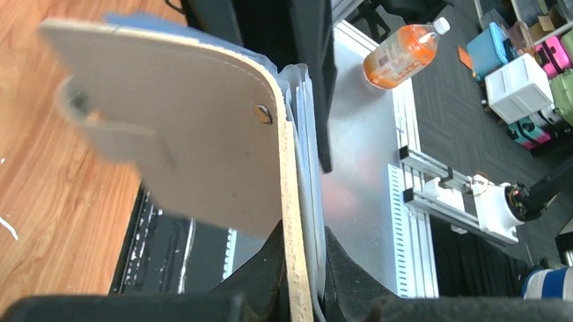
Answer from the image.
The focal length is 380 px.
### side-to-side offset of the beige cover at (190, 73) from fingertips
3.4 cm left.

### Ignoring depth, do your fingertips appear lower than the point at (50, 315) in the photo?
No.

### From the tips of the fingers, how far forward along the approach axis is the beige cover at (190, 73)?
Approximately 1.2 cm.

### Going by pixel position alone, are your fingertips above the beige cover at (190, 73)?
No.

